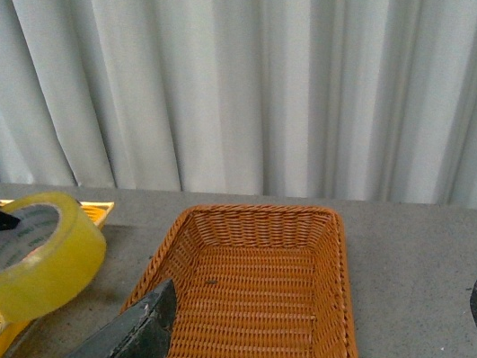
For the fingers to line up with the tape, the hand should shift 21.2cm to the left.
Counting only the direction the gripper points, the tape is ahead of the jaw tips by 16.7cm.
